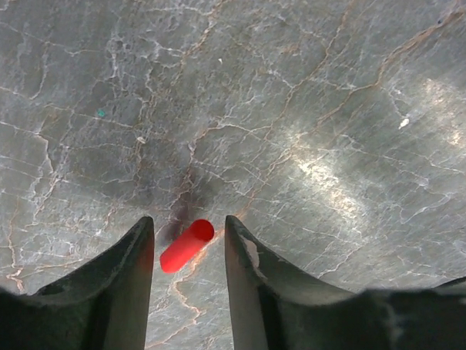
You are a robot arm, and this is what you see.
The gripper tips — how far from the red-tipped marker? A rough figure will do.
1cm

